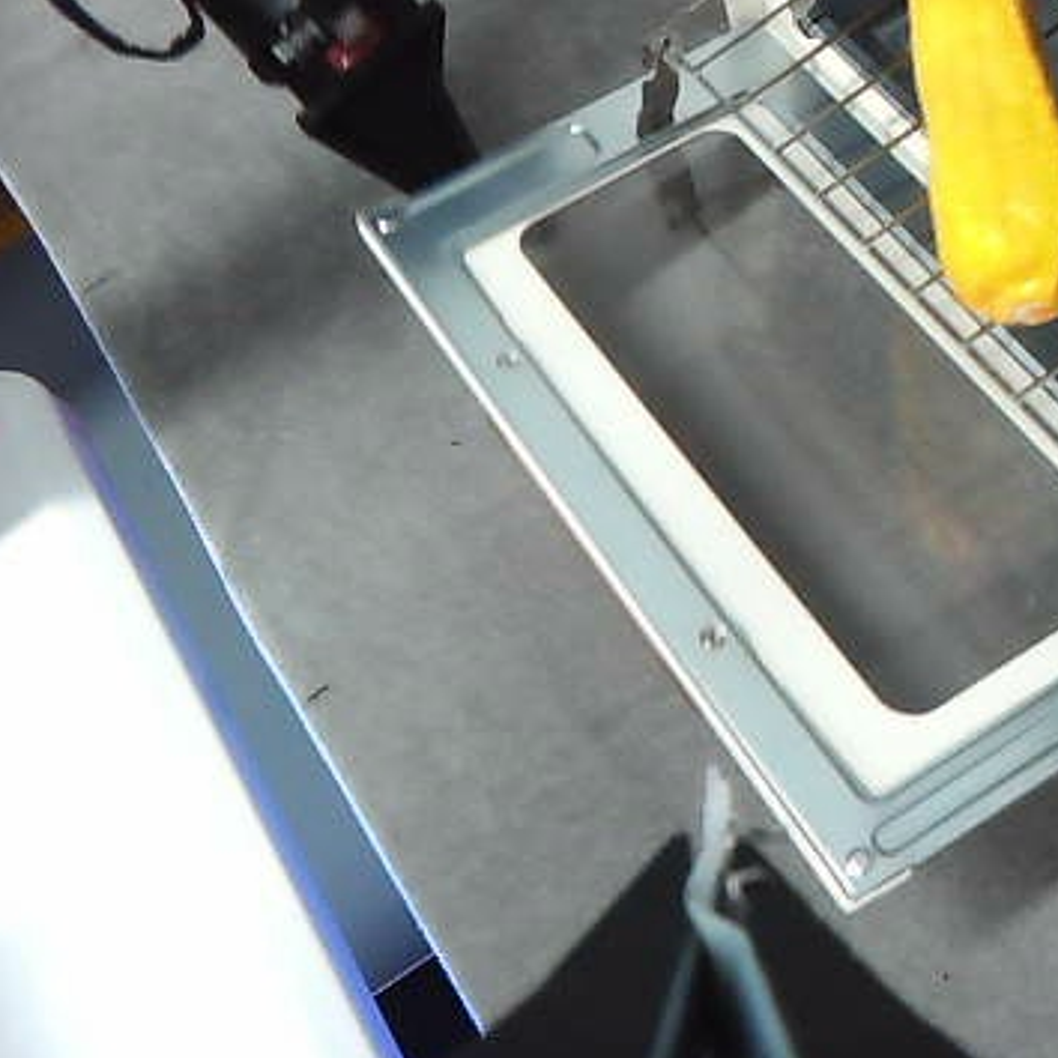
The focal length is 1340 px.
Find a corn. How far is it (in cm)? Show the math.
Position in the image: (1005, 121)
Opposite edges: (929, 140), (1057, 99)
Apparent size = √((1057 - 929)² + (140 - 99)²) = 134 px
Real size ≈ 3.4 cm
Depth = focal length × real size / apparent size = 1340 × 3.4 / 134 = 34.0 cm
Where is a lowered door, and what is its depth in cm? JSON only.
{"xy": [617, 494], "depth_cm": 40.9}
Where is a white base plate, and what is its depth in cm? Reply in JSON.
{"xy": [37, 796], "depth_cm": 46.9}
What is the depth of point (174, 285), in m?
0.548
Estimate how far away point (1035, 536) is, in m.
0.434
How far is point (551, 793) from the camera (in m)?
0.432
